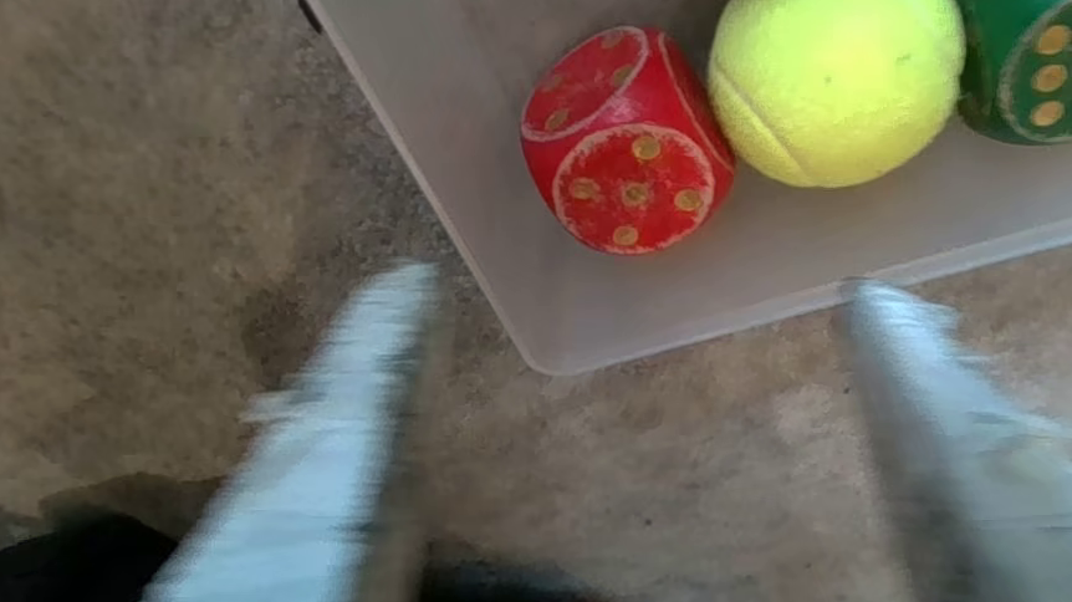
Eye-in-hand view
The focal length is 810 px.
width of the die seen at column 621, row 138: 0.053 meters
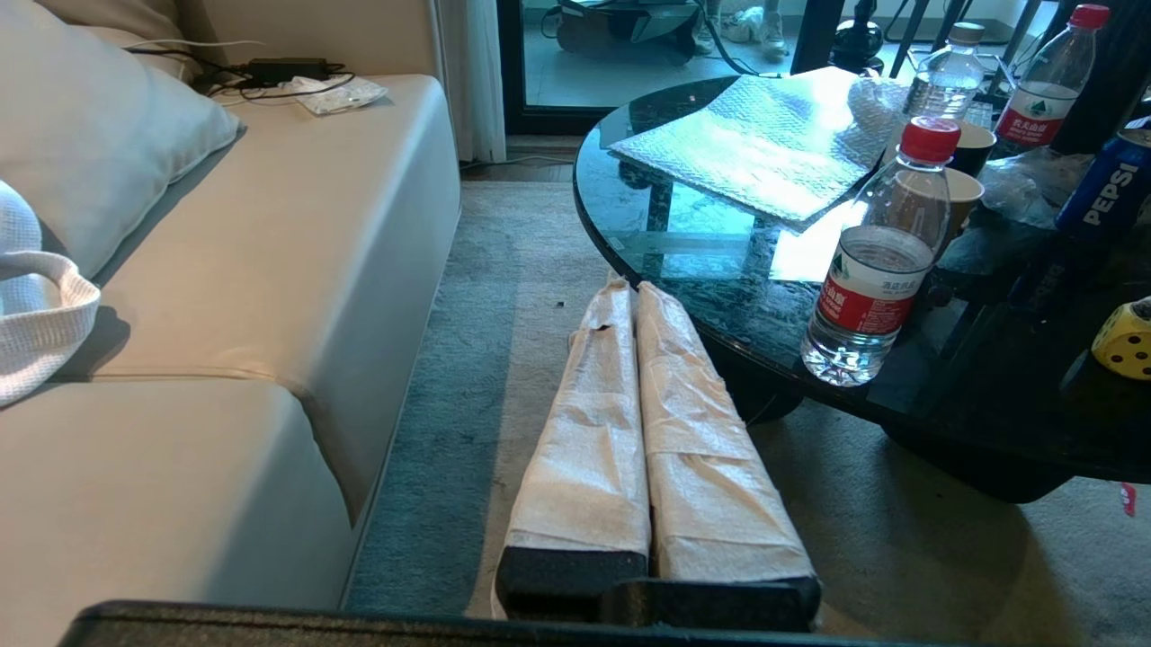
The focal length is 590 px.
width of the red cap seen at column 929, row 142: 0.033 meters
